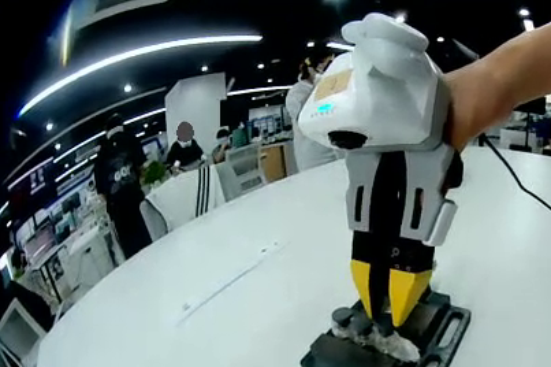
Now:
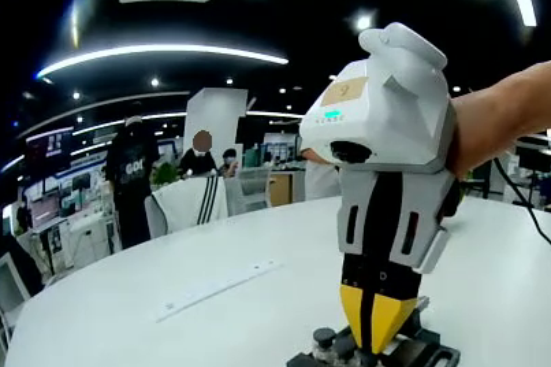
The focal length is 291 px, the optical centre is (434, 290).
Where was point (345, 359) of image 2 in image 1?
[364, 335]
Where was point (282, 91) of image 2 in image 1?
[260, 66]
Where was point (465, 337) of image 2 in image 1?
[475, 294]
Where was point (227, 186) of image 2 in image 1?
[220, 172]
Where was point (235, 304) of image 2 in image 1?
[249, 292]
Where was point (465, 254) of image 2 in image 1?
[467, 208]
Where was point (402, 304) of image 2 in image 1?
[416, 277]
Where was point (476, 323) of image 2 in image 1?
[483, 280]
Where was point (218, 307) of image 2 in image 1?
[233, 298]
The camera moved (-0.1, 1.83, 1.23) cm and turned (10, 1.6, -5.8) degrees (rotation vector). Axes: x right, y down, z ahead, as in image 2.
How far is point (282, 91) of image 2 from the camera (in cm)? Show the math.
Match in image 1: (260, 66)
Lens distortion: too large to triangulate
Depth by eye ~ 440.6 cm
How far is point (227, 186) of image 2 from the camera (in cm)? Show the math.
Match in image 1: (220, 172)
Lens distortion: too large to triangulate
Depth by eye ~ 88.8 cm
